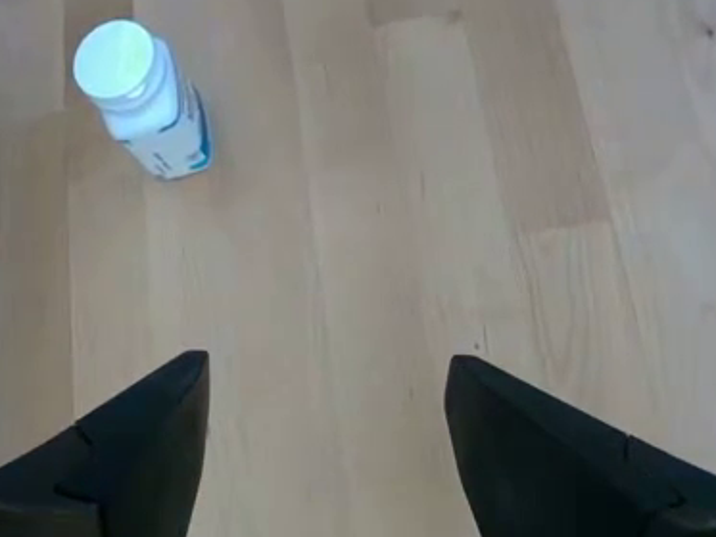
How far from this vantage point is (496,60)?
337mm

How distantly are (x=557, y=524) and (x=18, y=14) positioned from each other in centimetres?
43.5

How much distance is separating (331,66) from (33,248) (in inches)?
7.85

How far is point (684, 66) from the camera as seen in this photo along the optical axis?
0.327 metres

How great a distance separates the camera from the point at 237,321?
318mm

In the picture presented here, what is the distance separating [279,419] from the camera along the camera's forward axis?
305mm

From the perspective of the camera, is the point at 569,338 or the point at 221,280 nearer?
the point at 569,338

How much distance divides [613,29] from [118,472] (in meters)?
0.343

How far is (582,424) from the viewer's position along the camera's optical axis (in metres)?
0.080

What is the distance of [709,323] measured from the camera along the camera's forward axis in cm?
29.8

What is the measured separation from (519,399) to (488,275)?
0.749 feet

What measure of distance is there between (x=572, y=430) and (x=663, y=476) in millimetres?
12

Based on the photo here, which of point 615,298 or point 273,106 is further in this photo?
point 273,106

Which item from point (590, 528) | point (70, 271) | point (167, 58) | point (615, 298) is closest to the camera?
point (590, 528)

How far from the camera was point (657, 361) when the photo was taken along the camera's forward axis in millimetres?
296

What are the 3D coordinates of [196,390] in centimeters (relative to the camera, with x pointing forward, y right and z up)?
(9.0, -2.4, -1.8)

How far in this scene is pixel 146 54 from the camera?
262mm

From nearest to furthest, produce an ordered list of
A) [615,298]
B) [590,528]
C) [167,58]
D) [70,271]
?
[590,528] → [167,58] → [615,298] → [70,271]

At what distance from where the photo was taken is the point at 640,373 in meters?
0.296

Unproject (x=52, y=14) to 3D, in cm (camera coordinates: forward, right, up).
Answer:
(37.5, -19.5, 16.3)

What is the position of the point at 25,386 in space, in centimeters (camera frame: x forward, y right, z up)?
(32.0, -18.3, -6.5)

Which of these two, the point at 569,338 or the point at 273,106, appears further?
the point at 273,106
